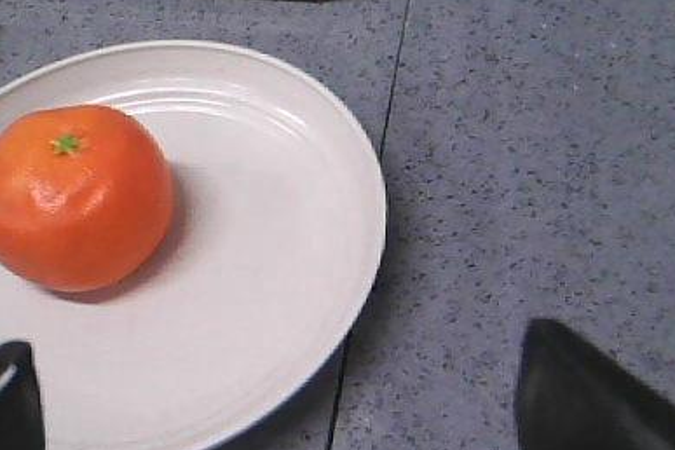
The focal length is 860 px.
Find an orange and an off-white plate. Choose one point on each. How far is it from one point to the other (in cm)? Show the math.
Orange: pixel (74, 201), depth ≈ 29.5 cm
Off-white plate: pixel (163, 363), depth ≈ 30.4 cm
Difference in the image plane ≈ 6.5 cm
Depth difference = 30.4 - 29.5 = 0.9 cm
Total distance = sqrt(difference in the image plane^2 + depth difference^2) = sqrt(6.5^2 + 0.9^2) = 6.6 cm
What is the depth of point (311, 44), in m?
0.413
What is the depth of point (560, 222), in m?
0.326
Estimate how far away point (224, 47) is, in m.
0.376
